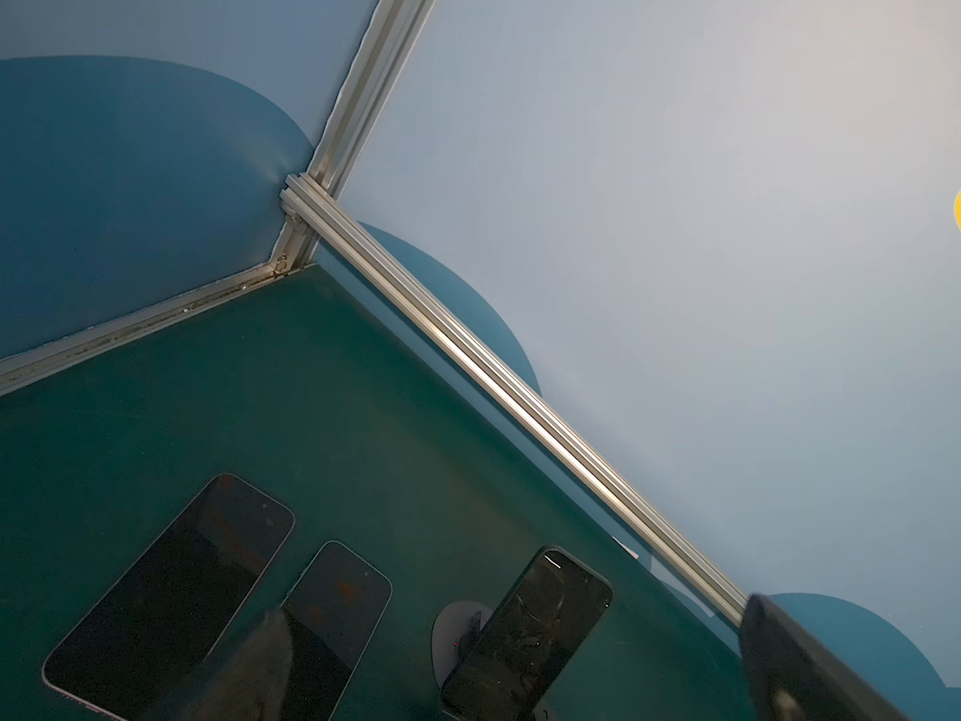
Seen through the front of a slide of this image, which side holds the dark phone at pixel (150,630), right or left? left
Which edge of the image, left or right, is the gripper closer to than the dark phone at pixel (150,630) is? right
